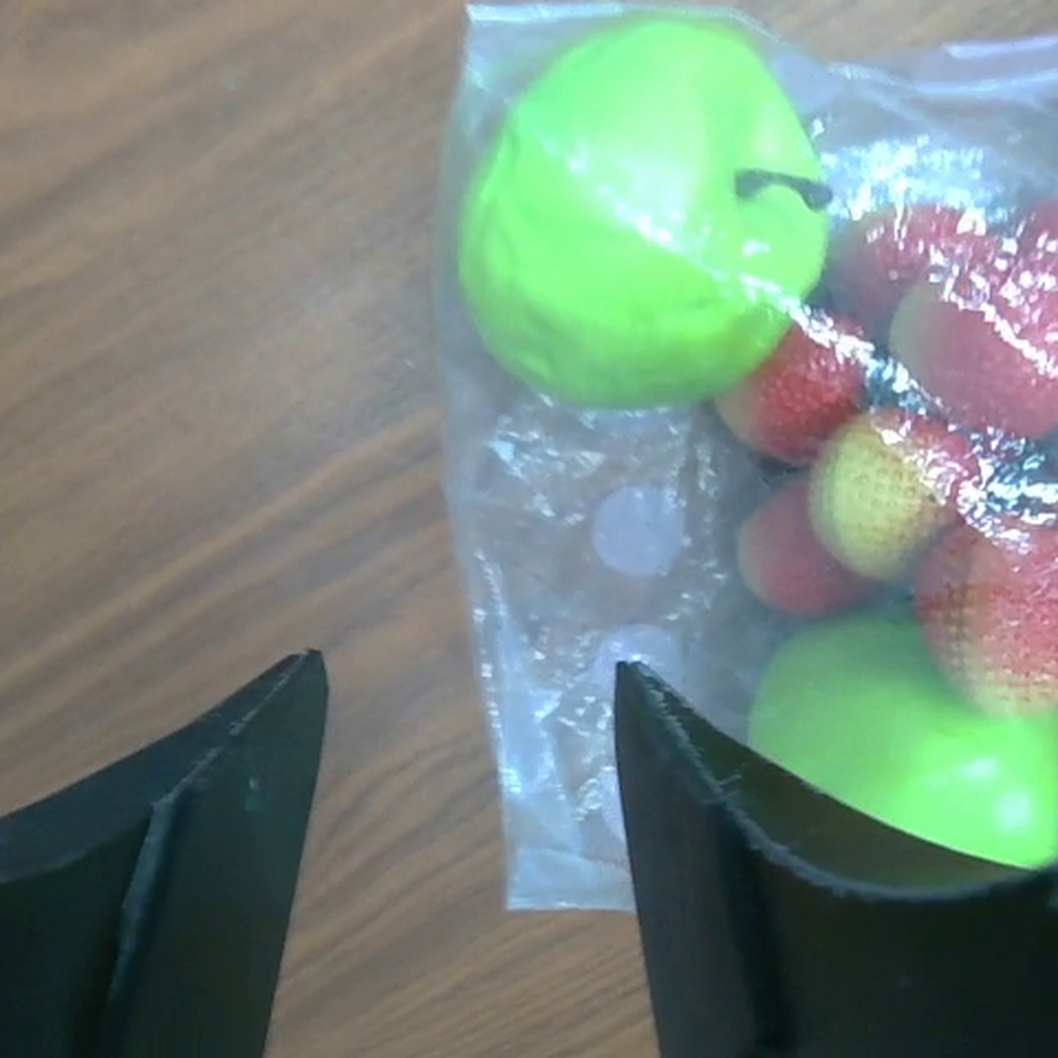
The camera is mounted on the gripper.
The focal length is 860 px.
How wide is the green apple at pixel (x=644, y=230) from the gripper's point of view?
approximately 7.7 centimetres
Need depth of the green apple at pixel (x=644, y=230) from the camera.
approximately 15.8 centimetres
